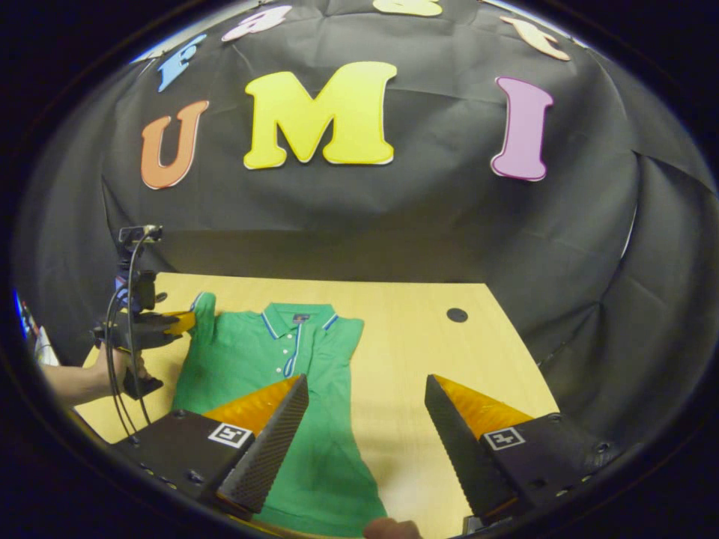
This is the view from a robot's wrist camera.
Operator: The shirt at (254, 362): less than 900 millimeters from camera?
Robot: Yes.
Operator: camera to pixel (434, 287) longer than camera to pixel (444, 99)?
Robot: Yes.
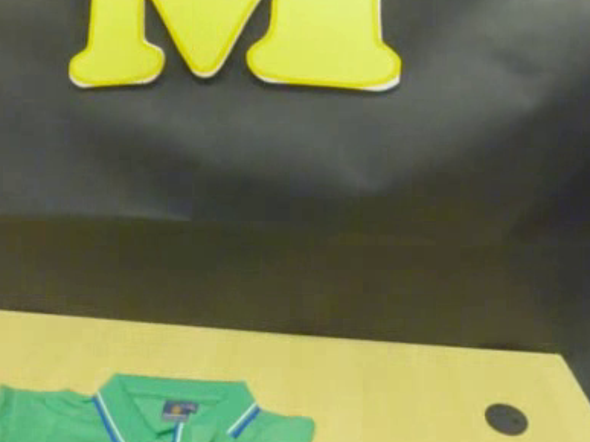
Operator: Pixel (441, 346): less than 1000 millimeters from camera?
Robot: Yes.
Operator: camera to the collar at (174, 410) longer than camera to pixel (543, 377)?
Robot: No.
